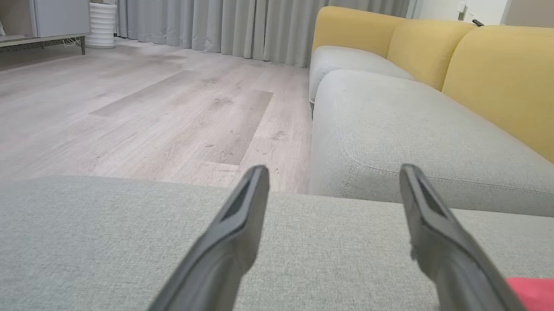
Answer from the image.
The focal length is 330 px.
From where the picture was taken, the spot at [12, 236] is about 0.30 m away.
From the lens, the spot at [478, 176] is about 0.58 m away.
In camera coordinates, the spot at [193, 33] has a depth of 3.55 m.
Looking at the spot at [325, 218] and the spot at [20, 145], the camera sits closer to the spot at [325, 218].
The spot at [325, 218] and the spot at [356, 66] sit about 1.52 m from each other.
